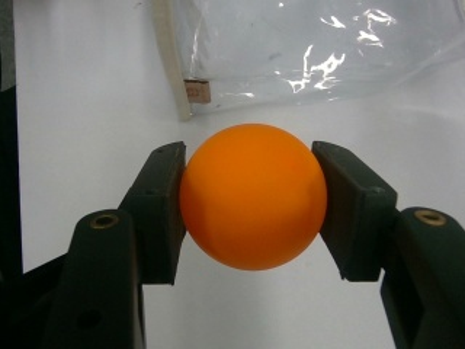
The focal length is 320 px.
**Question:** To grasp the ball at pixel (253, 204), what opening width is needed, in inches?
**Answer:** That'd be about 1.7 inches.

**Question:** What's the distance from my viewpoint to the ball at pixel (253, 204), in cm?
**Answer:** Around 8.5 centimeters.

